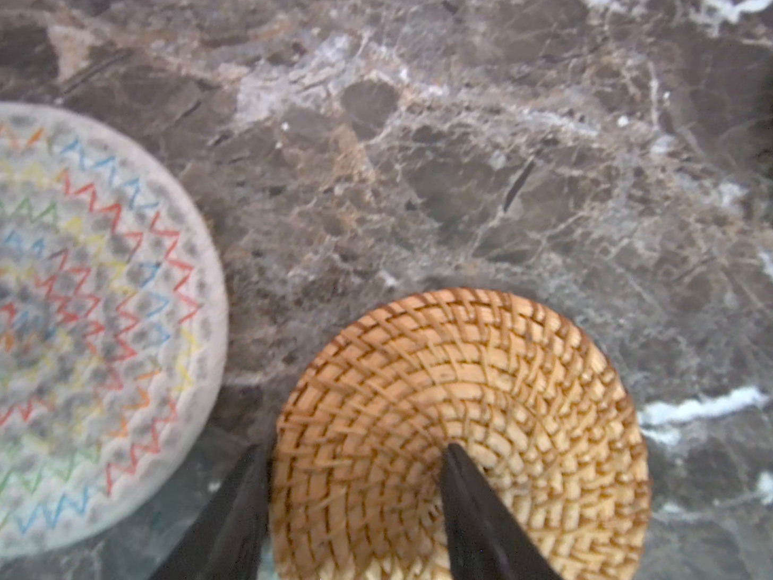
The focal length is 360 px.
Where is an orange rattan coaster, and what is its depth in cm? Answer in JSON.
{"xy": [463, 429], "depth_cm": 9.7}
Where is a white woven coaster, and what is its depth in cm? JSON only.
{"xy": [20, 328], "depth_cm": 9.1}
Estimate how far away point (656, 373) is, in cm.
10.6
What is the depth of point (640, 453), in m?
0.097
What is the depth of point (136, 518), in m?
0.097
